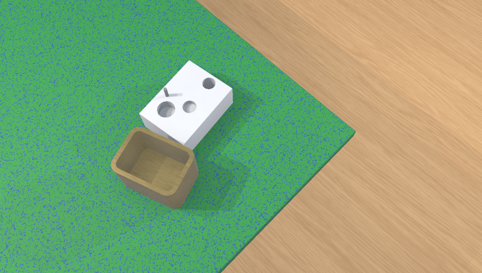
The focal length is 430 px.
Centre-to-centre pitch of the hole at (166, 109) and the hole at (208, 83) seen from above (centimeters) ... 9.8
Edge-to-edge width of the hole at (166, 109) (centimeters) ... 3.5
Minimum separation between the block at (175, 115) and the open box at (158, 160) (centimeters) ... 1.0
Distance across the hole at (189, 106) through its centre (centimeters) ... 2.7
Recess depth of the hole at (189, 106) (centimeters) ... 1.1
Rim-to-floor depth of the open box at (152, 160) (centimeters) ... 8.2
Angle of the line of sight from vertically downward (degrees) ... 24
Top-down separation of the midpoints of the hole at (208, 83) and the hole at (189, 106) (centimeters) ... 6.3
